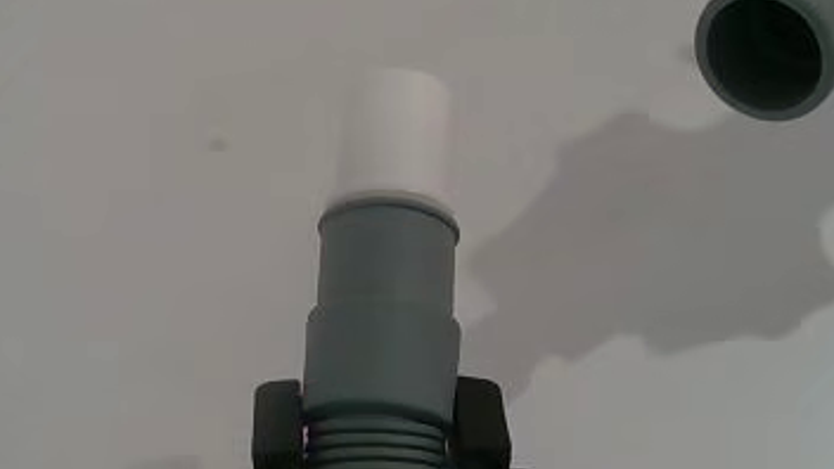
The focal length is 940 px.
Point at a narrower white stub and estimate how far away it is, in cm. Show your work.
Location: (406, 133)
Endpoints: (342, 137), (449, 146)
Apparent size = √((449 - 342)² + (146 - 137)²) = 107 px
Real size ≈ 2.0 cm
Depth = focal length × real size / apparent size = 940 × 2.0 / 107 = 17.6 cm
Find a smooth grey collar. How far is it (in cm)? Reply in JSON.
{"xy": [387, 292], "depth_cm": 15.7}
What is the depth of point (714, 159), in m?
0.331
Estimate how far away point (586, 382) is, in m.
0.300
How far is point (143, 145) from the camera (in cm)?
37.8
